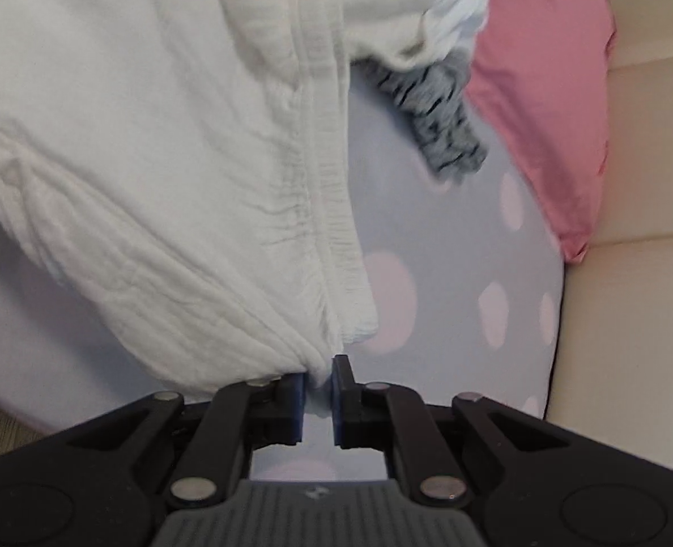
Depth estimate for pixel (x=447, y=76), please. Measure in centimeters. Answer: Approx. 31.2 cm.
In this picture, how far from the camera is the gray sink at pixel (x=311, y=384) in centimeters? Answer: No gray sink in view.
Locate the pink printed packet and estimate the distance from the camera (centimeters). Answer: Not visible.
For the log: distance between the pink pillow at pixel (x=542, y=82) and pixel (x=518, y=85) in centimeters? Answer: Approx. 5.3 cm.
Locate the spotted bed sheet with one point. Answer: (x=441, y=280)
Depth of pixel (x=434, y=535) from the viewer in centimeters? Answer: Approx. 4.7 cm.
